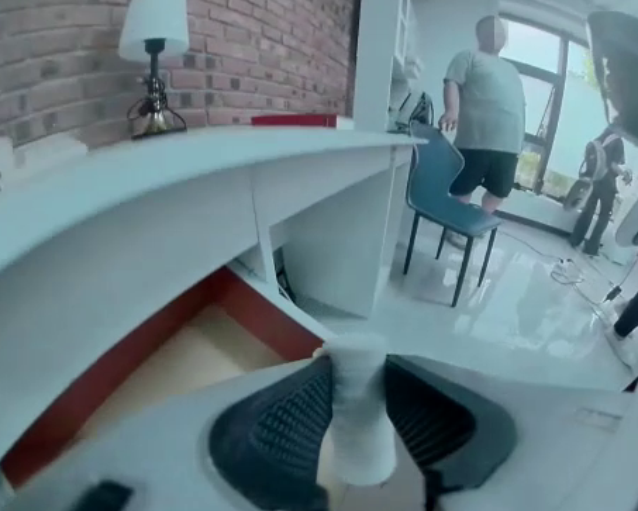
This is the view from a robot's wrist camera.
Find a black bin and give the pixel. Not found
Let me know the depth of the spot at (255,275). 21.7 centimeters
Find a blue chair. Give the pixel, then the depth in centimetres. (449,202), 103.9 centimeters
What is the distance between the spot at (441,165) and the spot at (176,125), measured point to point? 119.7 centimeters
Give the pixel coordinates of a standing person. (485,104)
